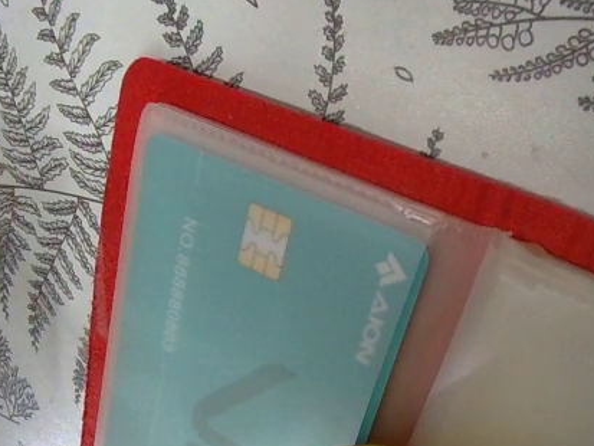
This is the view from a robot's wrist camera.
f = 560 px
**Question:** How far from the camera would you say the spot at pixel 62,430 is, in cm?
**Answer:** 14.7 centimetres

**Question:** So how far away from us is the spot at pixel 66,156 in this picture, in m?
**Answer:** 0.129 metres

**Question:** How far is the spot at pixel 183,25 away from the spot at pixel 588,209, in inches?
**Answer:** 3.0 inches

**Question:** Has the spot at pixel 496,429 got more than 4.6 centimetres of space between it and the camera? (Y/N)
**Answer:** Y

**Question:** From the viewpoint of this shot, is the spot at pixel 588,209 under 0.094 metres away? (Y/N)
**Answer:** Y

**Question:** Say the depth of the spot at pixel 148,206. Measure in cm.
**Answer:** 10.4 centimetres

